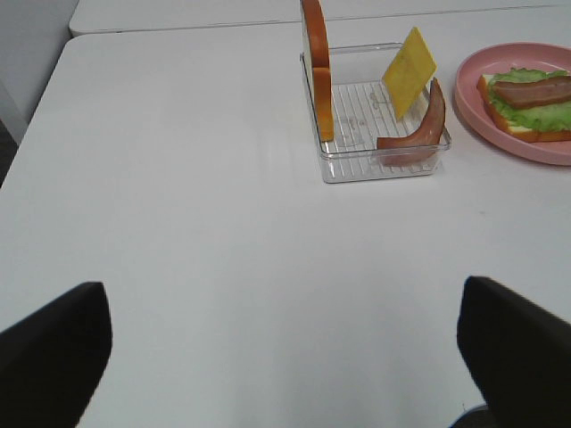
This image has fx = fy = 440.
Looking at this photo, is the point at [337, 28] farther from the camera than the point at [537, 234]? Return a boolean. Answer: True
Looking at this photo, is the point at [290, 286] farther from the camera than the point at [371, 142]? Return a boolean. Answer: False
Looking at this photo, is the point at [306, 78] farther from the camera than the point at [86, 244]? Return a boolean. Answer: True
